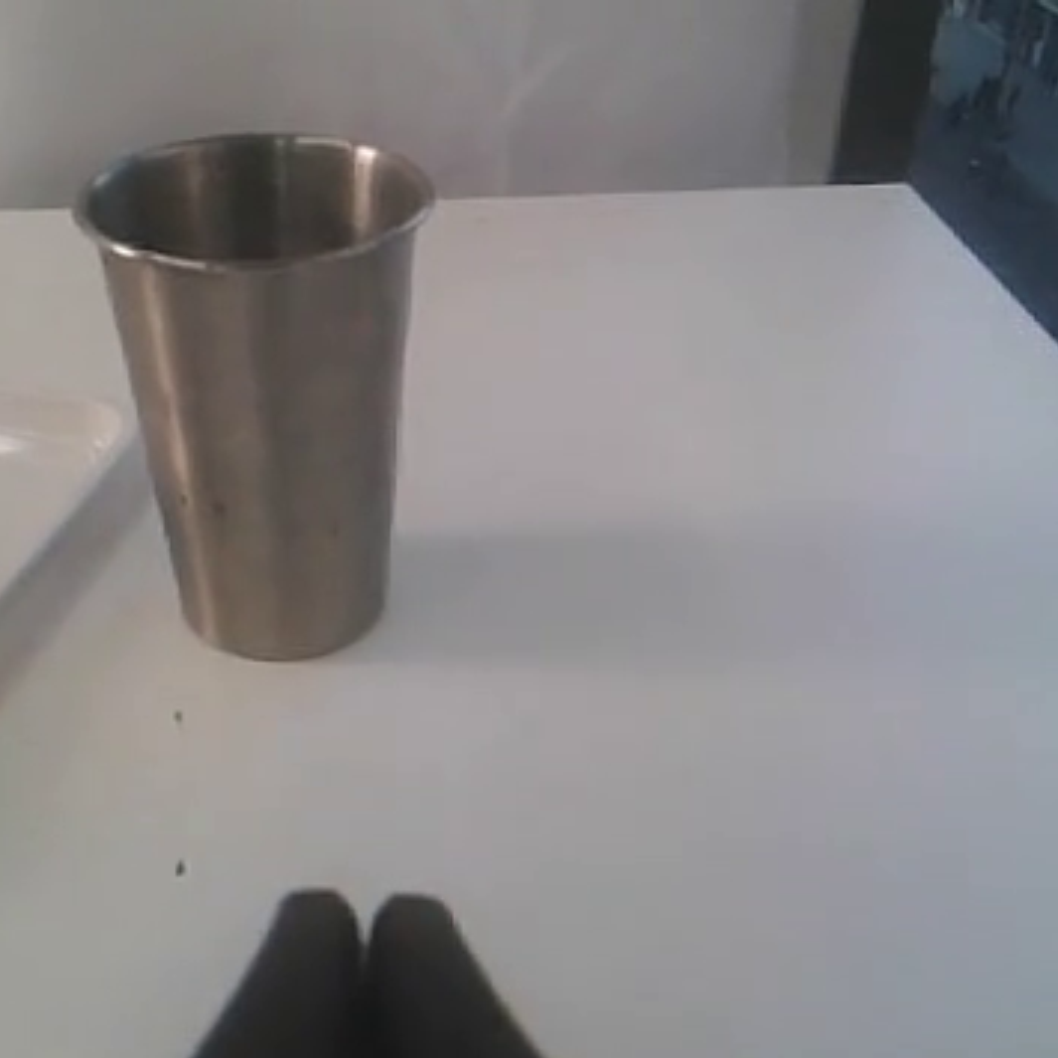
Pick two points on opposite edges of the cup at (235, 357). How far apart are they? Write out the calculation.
Physical size ≈ 13.7 cm
Opposite edges: (202, 637), (263, 134)
Apparent size = √((263 - 202)² + (637 - 134)²) = 507 px
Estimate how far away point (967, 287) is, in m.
0.621
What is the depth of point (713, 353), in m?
0.574
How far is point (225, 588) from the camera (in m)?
0.398
